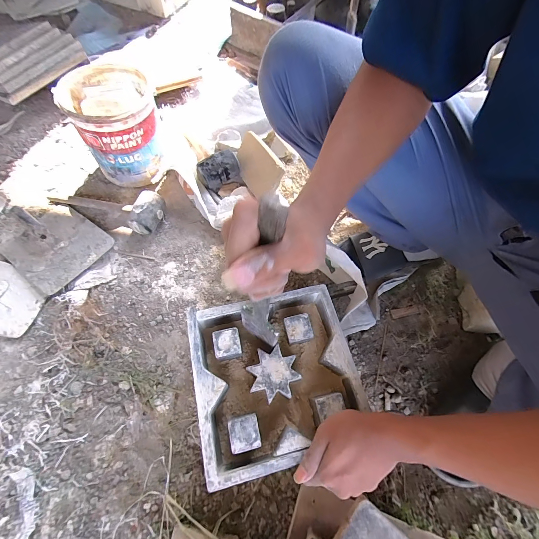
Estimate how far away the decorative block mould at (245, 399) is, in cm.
42.1
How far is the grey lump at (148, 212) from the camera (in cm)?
63.3
